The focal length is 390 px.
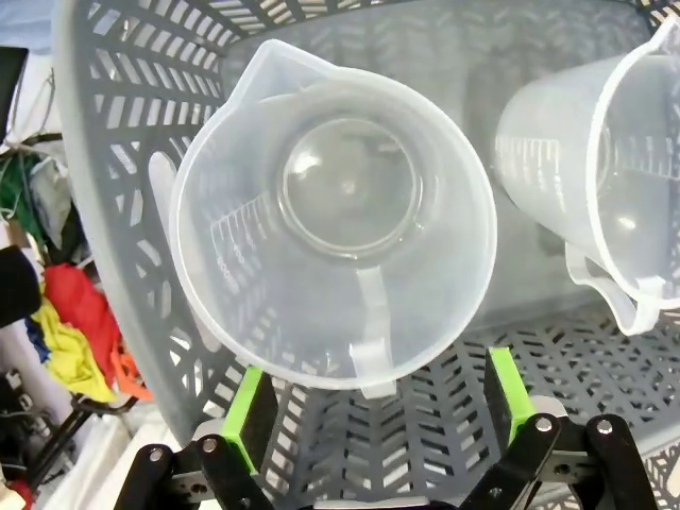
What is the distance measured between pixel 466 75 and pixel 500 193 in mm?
70

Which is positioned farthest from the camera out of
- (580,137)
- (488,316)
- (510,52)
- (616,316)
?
(488,316)

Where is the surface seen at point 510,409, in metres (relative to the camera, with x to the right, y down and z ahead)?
(0.048, 0.043, 0.098)

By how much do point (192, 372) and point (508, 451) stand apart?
110 mm

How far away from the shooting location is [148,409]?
1.416 meters

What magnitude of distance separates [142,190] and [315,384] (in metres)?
0.088

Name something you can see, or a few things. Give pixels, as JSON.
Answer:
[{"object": "clear measuring jug", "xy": [335, 213]}]

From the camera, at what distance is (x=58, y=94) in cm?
8.8

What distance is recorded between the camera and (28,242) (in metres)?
1.045

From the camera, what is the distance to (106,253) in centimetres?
10.4

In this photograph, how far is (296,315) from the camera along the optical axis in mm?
155

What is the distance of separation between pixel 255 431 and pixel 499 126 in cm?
18.8

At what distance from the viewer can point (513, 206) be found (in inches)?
8.31

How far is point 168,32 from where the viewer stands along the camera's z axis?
0.415 feet

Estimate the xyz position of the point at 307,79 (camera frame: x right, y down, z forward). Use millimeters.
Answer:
(-9, -49, 95)

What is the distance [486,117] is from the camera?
195mm

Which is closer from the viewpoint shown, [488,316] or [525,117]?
[525,117]

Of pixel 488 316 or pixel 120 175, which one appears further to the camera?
pixel 488 316
